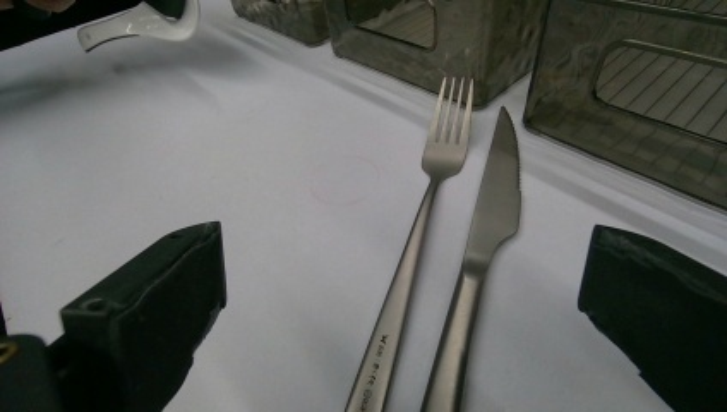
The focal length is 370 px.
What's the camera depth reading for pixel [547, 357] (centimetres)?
13.3cm

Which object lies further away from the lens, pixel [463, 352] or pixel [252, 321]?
Pixel [252, 321]

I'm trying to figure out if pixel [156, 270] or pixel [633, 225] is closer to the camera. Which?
Pixel [156, 270]

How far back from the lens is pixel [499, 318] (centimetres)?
14.6cm

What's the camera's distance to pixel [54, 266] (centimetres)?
19.6cm

